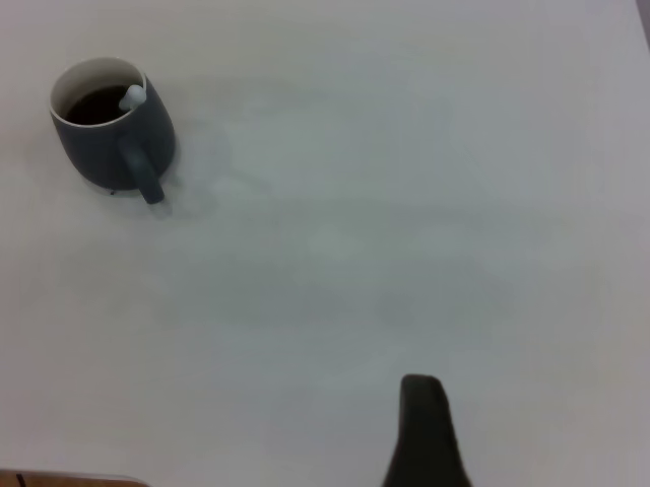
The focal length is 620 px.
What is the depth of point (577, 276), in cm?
51.9
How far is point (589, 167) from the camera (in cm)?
57.5
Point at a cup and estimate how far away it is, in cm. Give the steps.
Pixel: (106, 133)
Endpoints: (81, 62), (152, 203)
Size in the image = sqrt((152 - 81)^2 + (203 - 62)^2) = 158 px
True size: about 13.5 cm
Depth = focal length * true size / size in the image = 620 * 13.5 / 158 = 53.0 cm
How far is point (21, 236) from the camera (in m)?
0.53
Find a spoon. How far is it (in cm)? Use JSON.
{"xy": [133, 97], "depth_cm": 50.5}
